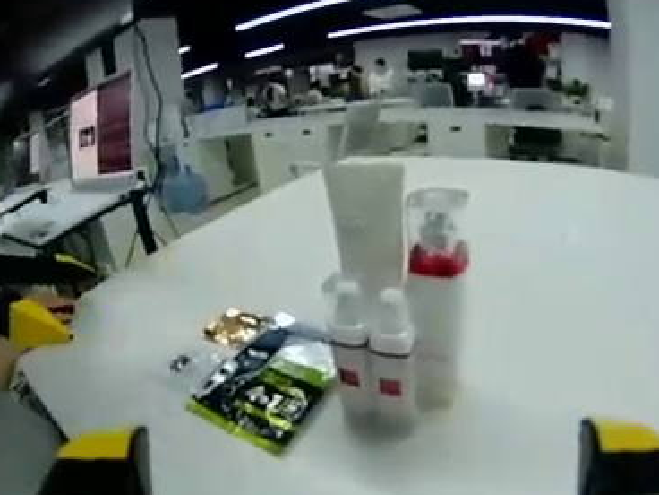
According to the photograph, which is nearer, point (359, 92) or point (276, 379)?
point (276, 379)

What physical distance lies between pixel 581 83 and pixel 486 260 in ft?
17.757

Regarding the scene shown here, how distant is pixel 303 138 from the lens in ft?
9.293

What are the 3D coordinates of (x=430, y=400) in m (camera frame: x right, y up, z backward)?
(0.079, -0.121, -0.272)

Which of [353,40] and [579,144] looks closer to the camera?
[579,144]

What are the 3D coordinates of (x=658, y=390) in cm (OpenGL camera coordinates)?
(28.1, -12.2, -21.3)

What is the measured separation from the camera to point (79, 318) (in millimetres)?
492

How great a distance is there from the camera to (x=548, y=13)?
404.7 centimetres

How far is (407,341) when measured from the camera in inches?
8.58

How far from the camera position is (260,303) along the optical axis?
18.28 inches

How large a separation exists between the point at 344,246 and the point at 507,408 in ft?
0.595

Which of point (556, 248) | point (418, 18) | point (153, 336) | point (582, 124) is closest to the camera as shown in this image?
point (153, 336)

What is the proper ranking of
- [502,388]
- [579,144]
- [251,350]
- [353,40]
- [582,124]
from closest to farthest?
[502,388] → [251,350] → [582,124] → [579,144] → [353,40]

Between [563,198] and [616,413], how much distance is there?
58.8 cm

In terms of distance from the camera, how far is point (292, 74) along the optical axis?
5.437 meters

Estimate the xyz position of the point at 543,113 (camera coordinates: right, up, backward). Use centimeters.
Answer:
(177.3, 115.2, -265.5)

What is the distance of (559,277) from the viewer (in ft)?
1.344

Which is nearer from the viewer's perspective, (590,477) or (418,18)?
(590,477)

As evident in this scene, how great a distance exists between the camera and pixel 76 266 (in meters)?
0.304

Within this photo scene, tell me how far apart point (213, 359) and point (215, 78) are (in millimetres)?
5946

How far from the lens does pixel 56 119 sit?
3941mm

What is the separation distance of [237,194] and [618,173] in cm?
364.0

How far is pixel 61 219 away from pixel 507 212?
2.731 feet
